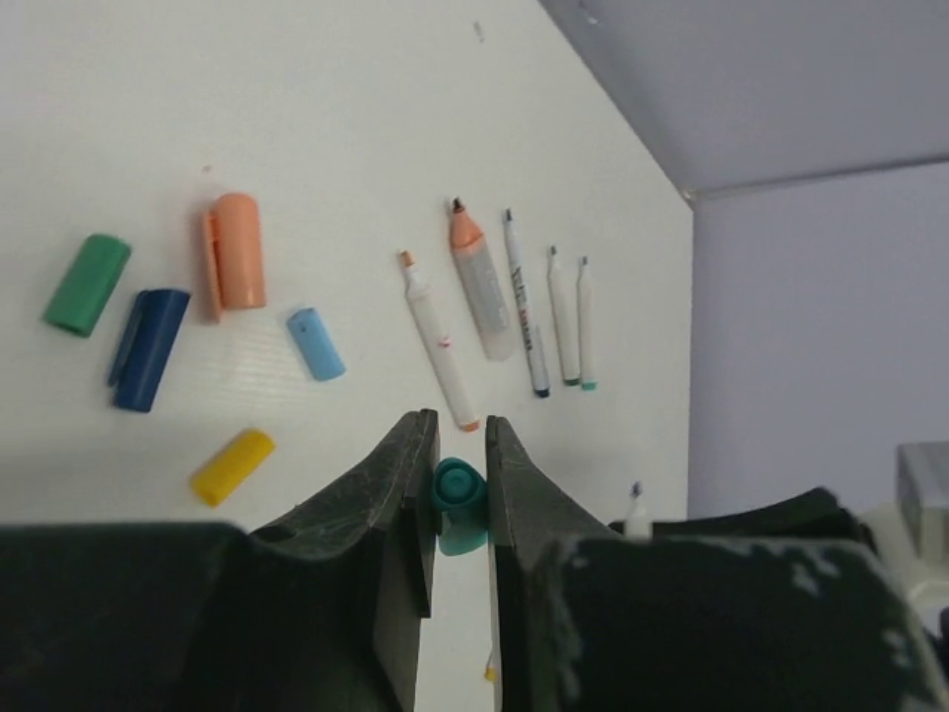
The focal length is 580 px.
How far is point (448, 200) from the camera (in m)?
0.333
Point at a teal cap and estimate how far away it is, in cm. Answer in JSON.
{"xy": [460, 490], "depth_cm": 12.1}
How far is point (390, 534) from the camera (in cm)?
7.4
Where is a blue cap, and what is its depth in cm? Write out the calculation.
Location: (156, 315)
Endpoints: (123, 409), (165, 290)
Size in the image = sqrt((165 - 123)^2 + (409 - 290)^2) = 126 px
Physical size: about 3.9 cm
Depth = focal length * physical size / size in the image = 580 * 3.9 / 126 = 18.0 cm
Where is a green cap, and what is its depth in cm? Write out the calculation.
Location: (83, 292)
Endpoints: (65, 328), (110, 237)
Size in the image = sqrt((110 - 65)^2 + (328 - 237)^2) = 102 px
Physical size: about 3.0 cm
Depth = focal length * physical size / size in the image = 580 * 3.0 / 102 = 17.1 cm
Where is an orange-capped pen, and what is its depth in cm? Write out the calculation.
Location: (232, 221)
Endpoints: (228, 193), (238, 308)
Size in the image = sqrt((238 - 228)^2 + (308 - 193)^2) = 115 px
Physical size: about 3.9 cm
Depth = focal length * physical size / size in the image = 580 * 3.9 / 115 = 19.7 cm
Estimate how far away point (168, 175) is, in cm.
19.6
